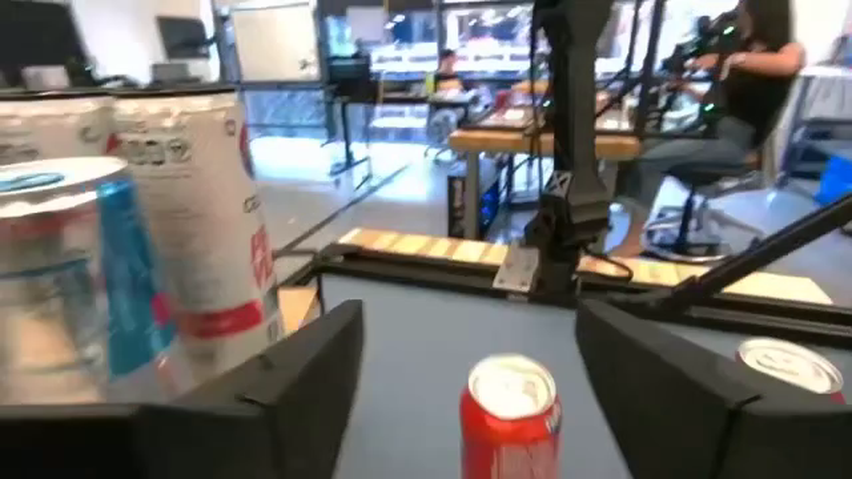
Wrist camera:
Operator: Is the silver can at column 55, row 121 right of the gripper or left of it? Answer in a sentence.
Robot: Aligning the TCP with the silver can at column 55, row 121 requires a shift to the left.
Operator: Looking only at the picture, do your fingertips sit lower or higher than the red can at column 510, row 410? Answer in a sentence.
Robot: In the picture, the fingertips appear higher than the red can at column 510, row 410.
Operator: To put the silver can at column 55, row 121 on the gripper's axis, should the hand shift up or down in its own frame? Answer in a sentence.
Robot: In the gripper's own frame, the vertical direction toward the silver can at column 55, row 121 is up.
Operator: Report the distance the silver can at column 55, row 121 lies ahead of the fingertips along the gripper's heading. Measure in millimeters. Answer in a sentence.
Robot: In the pointing direction, the distance still to close between the jaws and the silver can at column 55, row 121 is 102 mm.
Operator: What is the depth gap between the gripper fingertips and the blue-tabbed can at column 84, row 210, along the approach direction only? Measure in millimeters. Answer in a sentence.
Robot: The approach-axis offset between the TCP and the blue-tabbed can at column 84, row 210 is 30 mm.
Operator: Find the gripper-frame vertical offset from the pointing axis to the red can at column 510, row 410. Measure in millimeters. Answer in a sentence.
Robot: The TCP, moving up or down in the end effector's frame to center on the red can at column 510, row 410, needs to go 126 mm down.
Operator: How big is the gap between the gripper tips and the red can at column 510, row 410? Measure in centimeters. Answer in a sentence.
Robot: The straight-line distance between the gripper tips and the red can at column 510, row 410 is 17.1 cm.
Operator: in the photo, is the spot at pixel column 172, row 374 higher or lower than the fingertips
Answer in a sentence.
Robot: In the photo, the spot at pixel column 172, row 374 appears lower than the fingertips.
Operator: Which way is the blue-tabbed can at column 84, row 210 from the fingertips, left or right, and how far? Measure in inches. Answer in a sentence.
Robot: The left/right displacement of the blue-tabbed can at column 84, row 210 relative to the tool tip is 4.6 in to the left.
